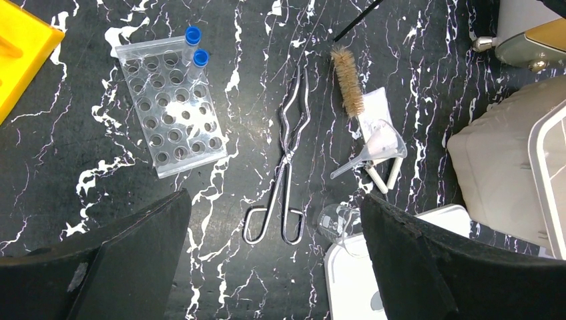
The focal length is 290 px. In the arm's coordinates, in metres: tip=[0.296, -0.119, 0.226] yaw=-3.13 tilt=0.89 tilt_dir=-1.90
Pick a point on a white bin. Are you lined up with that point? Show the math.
White bin: at (508, 149)
Where the gripper would land if lowered vertically: (206, 168)
Offset right in the picture: about 0.380 m
Offset up in the picture: about 0.025 m
Picture right, in the arm's axes = (cos(yaw), sin(yaw)) = (cos(-3.13), sin(-3.13)) = (-1.000, -0.012)
Picture up, in the arm's axes = (-sin(yaw), cos(yaw)) = (0.012, -1.000)
Move = offset right * picture right + offset up * picture up = 0.380 * (-1.000, -0.012) + 0.025 * (0.012, -1.000) = (-0.380, -0.030) m
Target = tip + move = (0.296, -0.119) + (-0.380, -0.030) = (-0.084, -0.149) m
Length of the move = sqrt((-0.380)^2 + (-0.030)^2) = 0.381 m
Lined up (within 0.02 m)? 0.381 >= 0.02, so no
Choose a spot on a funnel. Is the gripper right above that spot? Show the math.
Funnel: at (386, 147)
Where the gripper would land if lowered vertically: (206, 168)
Offset right in the picture: about 0.246 m
Offset up in the picture: about 0.027 m
Picture right, in the arm's axes = (cos(yaw), sin(yaw)) = (cos(-3.13), sin(-3.13)) = (-1.000, -0.012)
Picture up, in the arm's axes = (-sin(yaw), cos(yaw)) = (0.012, -1.000)
Move = offset right * picture right + offset up * picture up = 0.246 * (-1.000, -0.012) + 0.027 * (0.012, -1.000) = (-0.246, -0.030) m
Target = tip + move = (0.296, -0.119) + (-0.246, -0.030) = (0.050, -0.149) m
Length of the move = sqrt((-0.246)^2 + (-0.030)^2) = 0.248 m
Lined up (within 0.02 m)? 0.248 >= 0.02, so no
